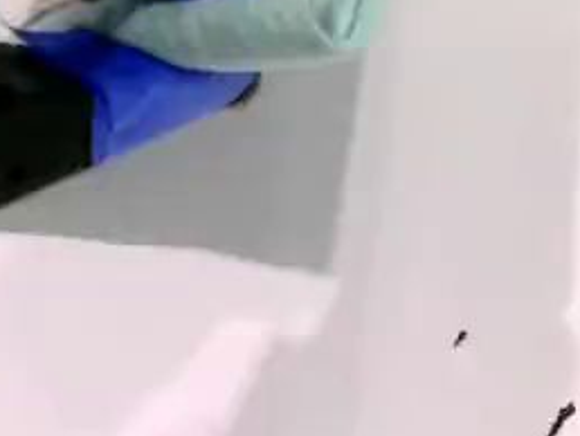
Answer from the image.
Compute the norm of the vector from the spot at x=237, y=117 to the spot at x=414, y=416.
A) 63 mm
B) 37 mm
A) 63 mm
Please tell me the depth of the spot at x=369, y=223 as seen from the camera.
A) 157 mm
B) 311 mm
A) 157 mm
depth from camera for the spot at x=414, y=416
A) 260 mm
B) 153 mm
B) 153 mm
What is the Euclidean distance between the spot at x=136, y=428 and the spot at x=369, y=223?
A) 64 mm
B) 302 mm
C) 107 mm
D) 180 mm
A) 64 mm
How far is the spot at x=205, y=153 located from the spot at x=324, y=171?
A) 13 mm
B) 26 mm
B) 26 mm
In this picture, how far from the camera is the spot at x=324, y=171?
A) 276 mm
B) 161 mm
B) 161 mm
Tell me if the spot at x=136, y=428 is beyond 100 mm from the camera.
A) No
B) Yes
B) Yes
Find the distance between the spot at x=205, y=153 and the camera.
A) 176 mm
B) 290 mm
A) 176 mm
